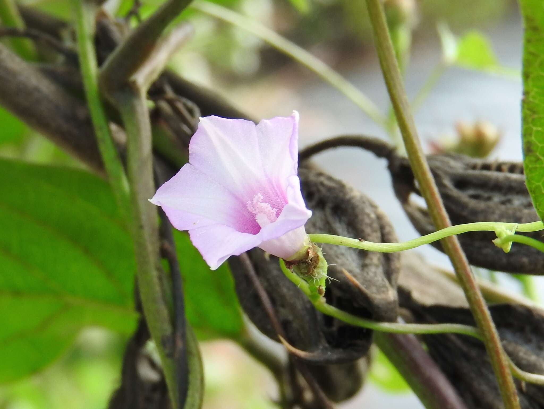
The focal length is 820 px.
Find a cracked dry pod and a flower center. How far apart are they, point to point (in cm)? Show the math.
Cracked dry pod: pixel (301, 314), depth ≈ 11.6 cm
Flower center: pixel (262, 210), depth ≈ 10.2 cm
Gap in the image plane ≈ 1.6 cm
Depth gap = 11.6 - 10.2 = 1.4 cm
Distance = sqrt(gap in the image plane^2 + depth gap^2) = sqrt(1.6^2 + 1.4^2) = 2.1 cm
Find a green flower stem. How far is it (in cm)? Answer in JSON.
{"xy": [376, 324], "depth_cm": 11.1}
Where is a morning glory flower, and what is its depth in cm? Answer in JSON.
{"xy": [240, 189], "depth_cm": 10.2}
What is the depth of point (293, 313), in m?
0.12
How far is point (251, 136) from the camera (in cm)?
9.8
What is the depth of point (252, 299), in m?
0.12
